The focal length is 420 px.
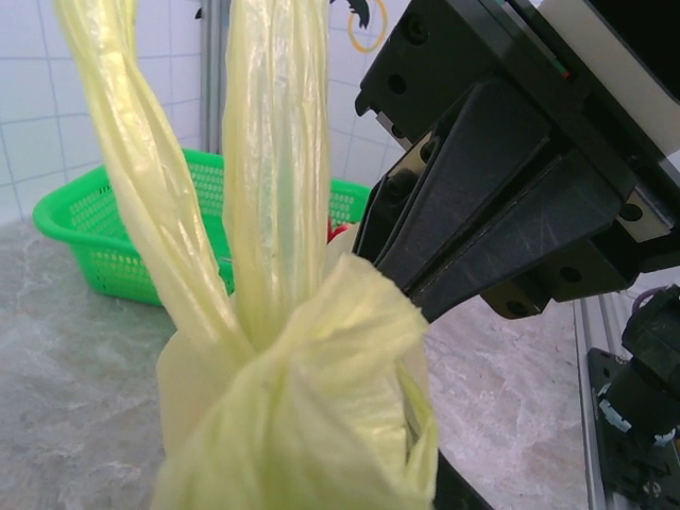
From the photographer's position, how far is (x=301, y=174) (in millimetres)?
94

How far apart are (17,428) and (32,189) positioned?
396 mm

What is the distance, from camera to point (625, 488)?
0.36 metres

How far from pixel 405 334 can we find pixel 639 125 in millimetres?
81

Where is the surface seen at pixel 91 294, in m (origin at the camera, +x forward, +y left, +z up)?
(0.455, 0.272, -0.041)

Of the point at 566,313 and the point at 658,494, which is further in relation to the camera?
the point at 566,313

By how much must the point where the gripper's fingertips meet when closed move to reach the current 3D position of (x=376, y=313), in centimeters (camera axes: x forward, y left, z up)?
(-1.1, -0.6, 2.1)

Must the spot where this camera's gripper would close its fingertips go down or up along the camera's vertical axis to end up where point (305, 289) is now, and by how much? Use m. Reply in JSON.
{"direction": "up", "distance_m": 0.026}

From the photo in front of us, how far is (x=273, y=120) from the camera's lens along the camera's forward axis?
0.303 ft

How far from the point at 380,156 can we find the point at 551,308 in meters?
0.38

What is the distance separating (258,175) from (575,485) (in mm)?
413

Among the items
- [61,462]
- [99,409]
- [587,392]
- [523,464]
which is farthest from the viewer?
[587,392]

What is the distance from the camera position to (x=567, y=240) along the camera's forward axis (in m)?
0.09

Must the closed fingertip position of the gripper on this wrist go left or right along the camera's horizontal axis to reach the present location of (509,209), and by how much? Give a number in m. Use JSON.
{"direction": "right", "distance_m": 0.037}

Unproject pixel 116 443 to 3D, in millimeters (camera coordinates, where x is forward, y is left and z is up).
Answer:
(322, 174, -146)

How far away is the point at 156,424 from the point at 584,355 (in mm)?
491

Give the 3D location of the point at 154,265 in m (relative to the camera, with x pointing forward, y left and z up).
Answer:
(0.091, 0.041, -0.002)

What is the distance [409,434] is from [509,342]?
19.38 inches

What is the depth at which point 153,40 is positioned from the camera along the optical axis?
677mm

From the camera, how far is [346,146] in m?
0.78

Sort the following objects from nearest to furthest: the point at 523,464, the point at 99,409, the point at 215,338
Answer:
the point at 215,338 < the point at 99,409 < the point at 523,464

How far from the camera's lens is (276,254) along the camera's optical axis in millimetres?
92

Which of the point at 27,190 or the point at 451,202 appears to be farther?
the point at 27,190

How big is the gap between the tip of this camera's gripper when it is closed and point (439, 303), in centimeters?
3.1

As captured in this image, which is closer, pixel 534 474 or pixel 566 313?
pixel 534 474

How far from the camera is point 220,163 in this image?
591mm

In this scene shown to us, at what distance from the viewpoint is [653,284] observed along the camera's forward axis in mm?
658
